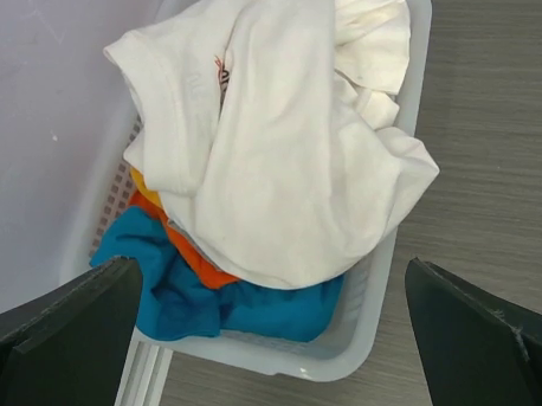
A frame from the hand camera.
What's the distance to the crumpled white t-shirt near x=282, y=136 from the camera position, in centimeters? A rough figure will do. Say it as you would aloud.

thirty-one centimetres

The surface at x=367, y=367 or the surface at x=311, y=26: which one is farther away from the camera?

the surface at x=367, y=367

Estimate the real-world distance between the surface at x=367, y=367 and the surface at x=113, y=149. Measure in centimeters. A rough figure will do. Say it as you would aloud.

thirty centimetres

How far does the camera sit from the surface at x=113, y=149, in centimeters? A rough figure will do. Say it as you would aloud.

forty-three centimetres

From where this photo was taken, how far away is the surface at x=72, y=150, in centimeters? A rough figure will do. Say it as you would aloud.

thirty-nine centimetres

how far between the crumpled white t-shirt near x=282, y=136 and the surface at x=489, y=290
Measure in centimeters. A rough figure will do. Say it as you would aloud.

twenty-four centimetres

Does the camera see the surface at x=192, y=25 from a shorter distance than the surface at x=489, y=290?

yes

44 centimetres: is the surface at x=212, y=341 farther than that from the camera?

no

